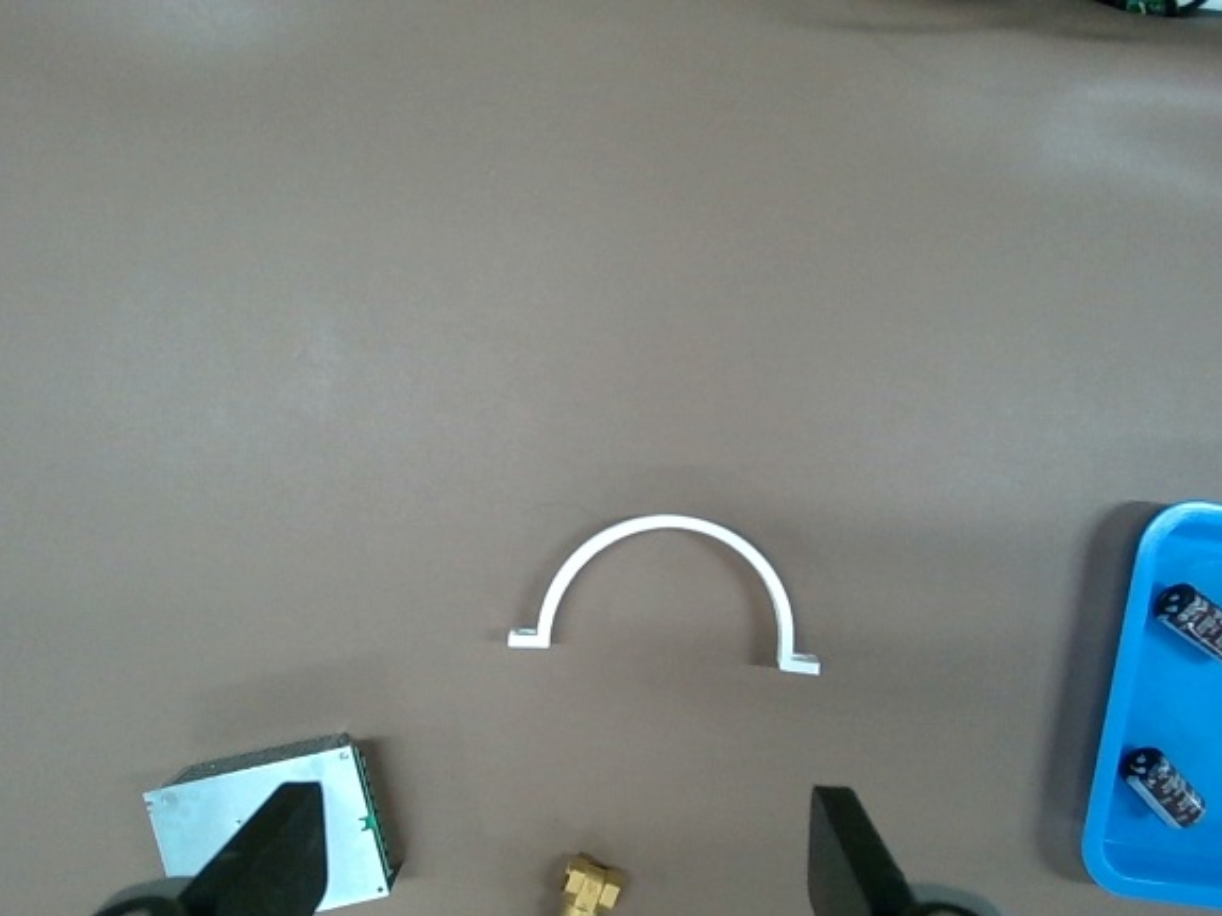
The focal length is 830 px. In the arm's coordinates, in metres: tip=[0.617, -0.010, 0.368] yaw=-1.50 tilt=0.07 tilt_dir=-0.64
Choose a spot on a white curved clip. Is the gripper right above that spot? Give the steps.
White curved clip: at (793, 659)
Going straight down, the gripper lands at: (576, 597)
Offset right in the picture ≈ 0.138 m
Offset up in the picture ≈ -0.040 m
Picture right, in the arm's axes = (cos(yaw), sin(yaw)) = (cos(-1.50), sin(-1.50)) = (0.071, -0.997)
Picture up, in the arm's axes = (-sin(yaw), cos(yaw)) = (0.997, 0.071)
Move = offset right × picture right + offset up × picture up = 0.138 × (0.071, -0.997) + (-0.040) × (0.997, 0.071) = (-0.030, -0.140) m
New position = tip + move = (0.617, -0.010) + (-0.030, -0.140) = (0.587, -0.150) m
Distance to move = √((-0.030)² + (-0.140)²) = 0.143 m
Lined up (within 0.02 m)? 0.143 ≥ 0.02, so no
